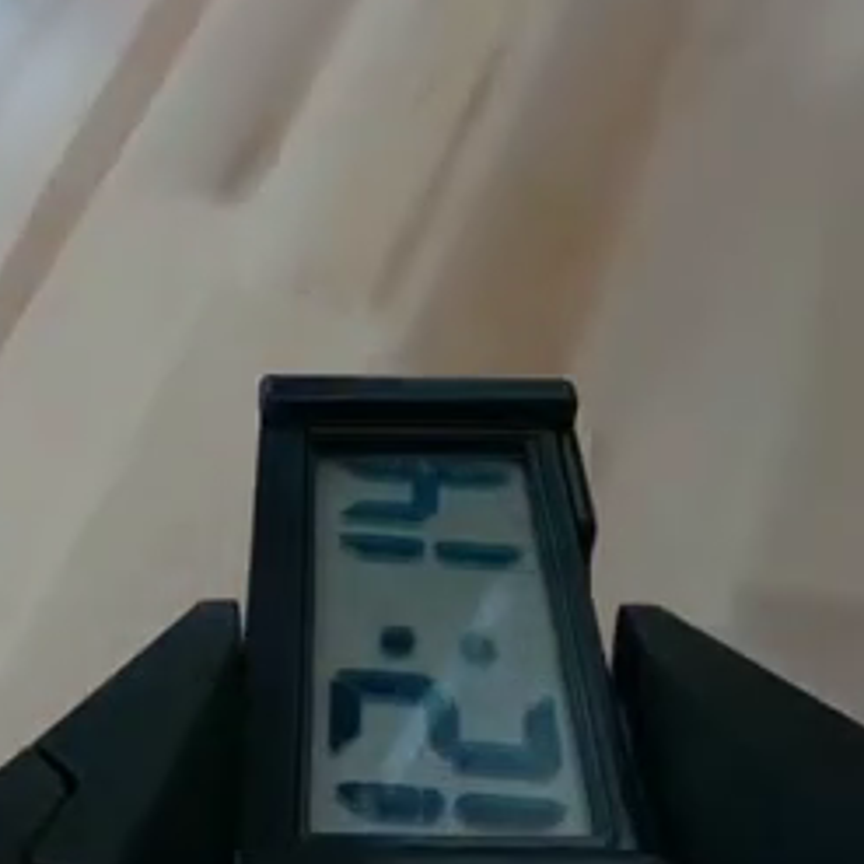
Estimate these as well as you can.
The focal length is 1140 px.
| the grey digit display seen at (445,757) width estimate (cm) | 2 |
